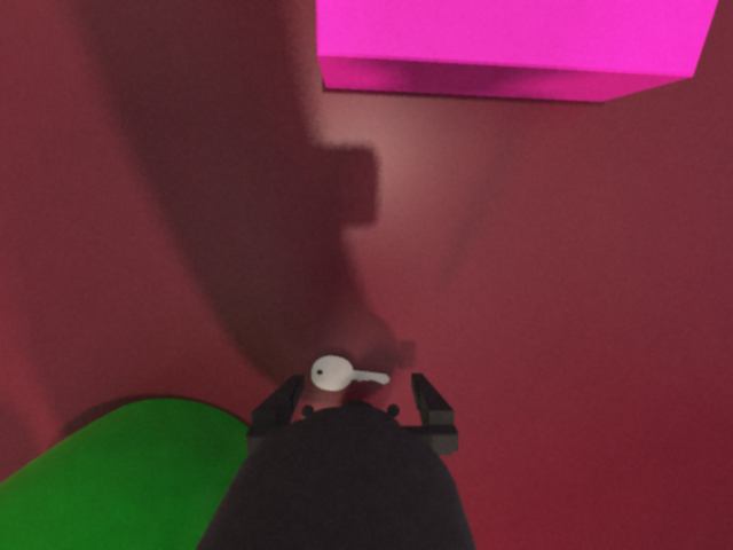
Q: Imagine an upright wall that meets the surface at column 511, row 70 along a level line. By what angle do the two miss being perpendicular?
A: Roughly 88 deg.
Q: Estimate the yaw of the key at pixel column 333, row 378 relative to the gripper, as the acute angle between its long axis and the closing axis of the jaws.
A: Roughly 12 deg.
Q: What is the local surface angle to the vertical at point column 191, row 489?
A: Roughly 7 deg.
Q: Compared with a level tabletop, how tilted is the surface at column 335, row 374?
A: Roughly 0 deg.
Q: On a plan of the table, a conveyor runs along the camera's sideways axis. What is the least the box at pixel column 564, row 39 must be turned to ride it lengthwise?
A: Roughly 2 deg.
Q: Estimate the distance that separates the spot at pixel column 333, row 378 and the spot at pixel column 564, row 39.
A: Roughly 19.9 centimetres.
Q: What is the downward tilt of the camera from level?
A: Roughly 71 deg.
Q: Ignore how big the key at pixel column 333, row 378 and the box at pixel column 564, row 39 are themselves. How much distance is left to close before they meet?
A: Roughly 15.0 centimetres.
